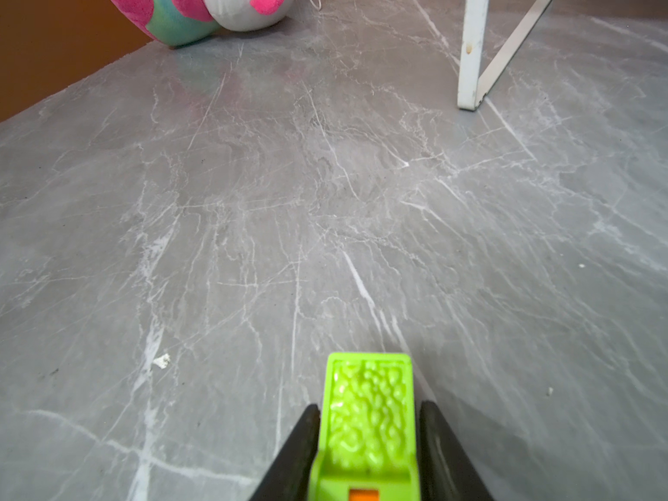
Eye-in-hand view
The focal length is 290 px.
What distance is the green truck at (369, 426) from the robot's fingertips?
0.020 m
